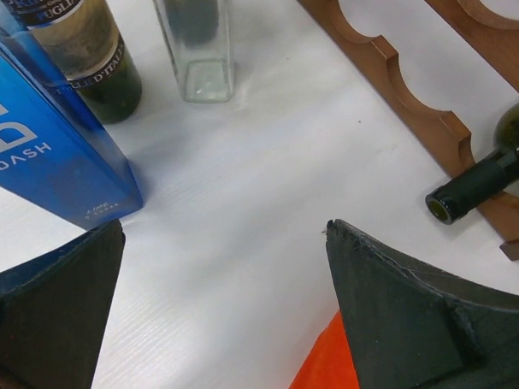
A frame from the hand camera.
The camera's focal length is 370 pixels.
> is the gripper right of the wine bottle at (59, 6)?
Yep.
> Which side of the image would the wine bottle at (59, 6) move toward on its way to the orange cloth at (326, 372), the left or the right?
right
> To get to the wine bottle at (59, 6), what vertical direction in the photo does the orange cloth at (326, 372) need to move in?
up
